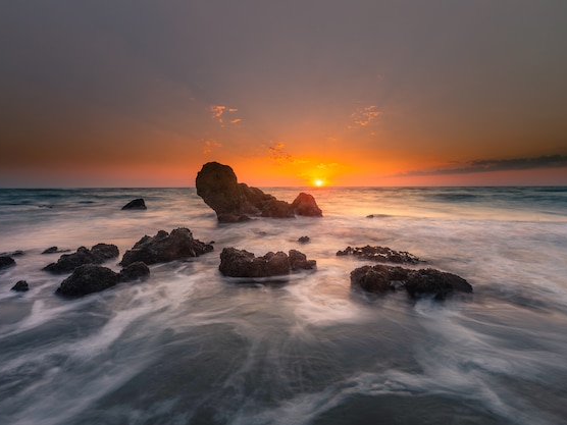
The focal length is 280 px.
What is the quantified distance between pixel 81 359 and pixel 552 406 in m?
5.87

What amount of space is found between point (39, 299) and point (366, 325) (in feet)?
21.9

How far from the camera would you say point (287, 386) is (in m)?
3.35

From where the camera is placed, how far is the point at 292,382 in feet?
11.2

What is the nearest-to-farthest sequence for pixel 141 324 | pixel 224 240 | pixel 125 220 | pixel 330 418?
1. pixel 330 418
2. pixel 141 324
3. pixel 224 240
4. pixel 125 220

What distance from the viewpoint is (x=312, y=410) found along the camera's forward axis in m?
3.04

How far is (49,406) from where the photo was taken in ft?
10.0

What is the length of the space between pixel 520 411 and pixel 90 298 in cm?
718

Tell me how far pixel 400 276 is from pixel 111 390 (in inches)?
231

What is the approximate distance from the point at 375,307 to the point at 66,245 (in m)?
12.4

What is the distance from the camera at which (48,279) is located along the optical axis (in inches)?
265

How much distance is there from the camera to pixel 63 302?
5.54 metres

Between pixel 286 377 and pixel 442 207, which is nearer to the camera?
pixel 286 377

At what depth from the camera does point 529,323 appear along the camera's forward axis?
16.6 feet

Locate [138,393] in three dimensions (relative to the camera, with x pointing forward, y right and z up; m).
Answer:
(3.18, -1.71, -2.14)

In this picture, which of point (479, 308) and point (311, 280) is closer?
point (479, 308)

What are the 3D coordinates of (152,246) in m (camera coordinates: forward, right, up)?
(8.66, -4.19, -1.08)

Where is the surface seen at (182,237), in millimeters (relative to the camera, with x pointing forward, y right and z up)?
(9071, -3389, -858)

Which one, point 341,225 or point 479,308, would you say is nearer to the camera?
point 479,308

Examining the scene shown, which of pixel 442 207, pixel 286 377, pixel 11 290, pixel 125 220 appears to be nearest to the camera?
pixel 286 377

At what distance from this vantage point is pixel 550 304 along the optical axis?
5898 mm

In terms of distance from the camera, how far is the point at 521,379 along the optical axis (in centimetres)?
357

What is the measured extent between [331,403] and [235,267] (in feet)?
14.9
